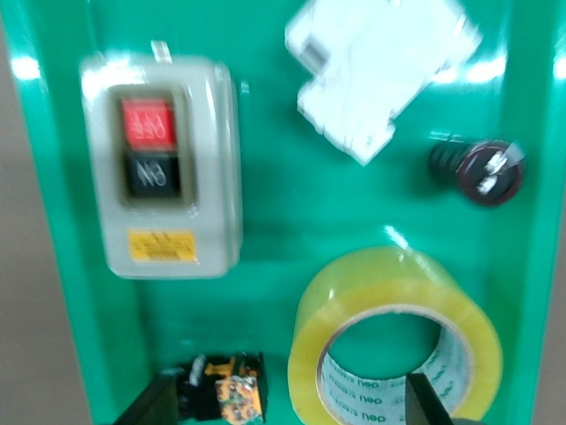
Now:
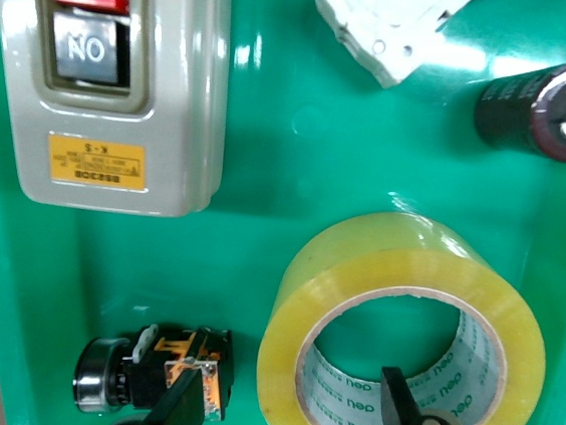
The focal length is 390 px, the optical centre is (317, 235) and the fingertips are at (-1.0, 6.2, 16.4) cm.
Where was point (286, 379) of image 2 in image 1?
[310, 385]
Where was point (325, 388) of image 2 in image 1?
[341, 388]
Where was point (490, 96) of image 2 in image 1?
[435, 158]
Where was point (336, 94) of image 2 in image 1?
[323, 166]
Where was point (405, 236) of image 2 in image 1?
[385, 267]
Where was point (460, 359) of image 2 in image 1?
[443, 354]
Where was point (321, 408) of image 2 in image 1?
[340, 404]
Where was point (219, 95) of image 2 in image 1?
[237, 185]
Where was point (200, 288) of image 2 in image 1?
[234, 322]
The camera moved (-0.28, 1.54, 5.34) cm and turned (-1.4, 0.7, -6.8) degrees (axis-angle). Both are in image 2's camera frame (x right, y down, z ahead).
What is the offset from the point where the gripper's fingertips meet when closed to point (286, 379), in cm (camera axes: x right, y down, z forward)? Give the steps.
Same point in image 1: (310, 385)
Lens distortion: small
Without the rotation = (310, 385) rotated by (1.4, -0.7, 6.8) degrees = (288, 372)
Parallax in y = 372 - 379 = -7 px, too small to triangulate
Depth ≈ 15.0 cm
Right of the camera = (x - centre x) × depth / focal length = (286 - 317) × 15.0 / 390 = -1.2 cm
Down from the camera = (y - centre y) × depth / focal length = (379 - 235) × 15.0 / 390 = 5.5 cm
From the fingertips = (right, down, depth) - fingertips = (-1.2, 5.5, 15.0) - (-1.0, 6.2, 16.4) = (-0.2, -0.7, -1.4) cm
Would closing now pinch that exact spot? yes
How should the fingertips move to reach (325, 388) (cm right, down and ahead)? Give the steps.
Same point in image 1: (341, 388)
Lens distortion: small
Without the rotation = (341, 388) rotated by (1.4, -0.7, 6.8) degrees = (318, 379)
Parallax in y = 379 - 388 = -9 px, too small to triangulate
Depth ≈ 18.5 cm
Right of the camera = (x - centre x) × depth / focal length = (325 - 317) × 18.5 / 390 = 0.4 cm
Down from the camera = (y - centre y) × depth / focal length = (388 - 235) × 18.5 / 390 = 7.3 cm
From the fingertips = (right, down, depth) - fingertips = (0.4, 7.3, 18.5) - (-1.0, 6.2, 16.4) = (1.4, 1.1, 2.1) cm
Would closing now pinch that exact spot? no
